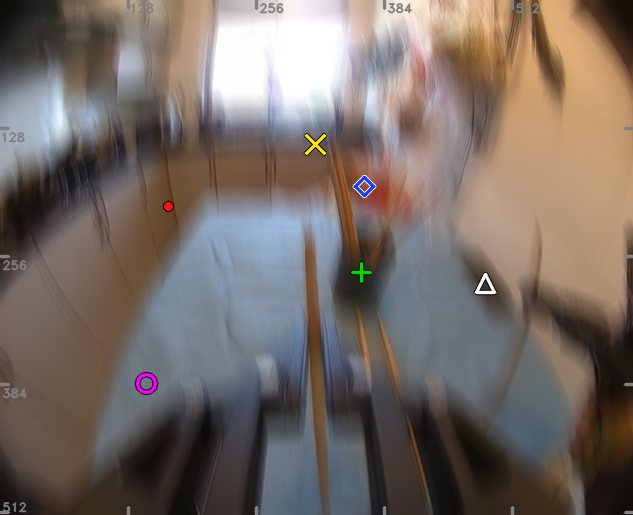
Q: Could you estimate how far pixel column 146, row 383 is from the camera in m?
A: Depth: 0.22 metres.
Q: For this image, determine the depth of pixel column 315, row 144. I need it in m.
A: Roughly 1.38 metres.
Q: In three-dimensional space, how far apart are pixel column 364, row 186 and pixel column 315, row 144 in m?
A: They're about 0.41 metres apart.
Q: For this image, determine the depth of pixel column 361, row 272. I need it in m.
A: Pixel column 361, row 272 sits about 0.32 metres away.
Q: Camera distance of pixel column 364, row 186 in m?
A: Looks like 1.33 metres.
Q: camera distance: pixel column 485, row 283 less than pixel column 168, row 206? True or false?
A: True.
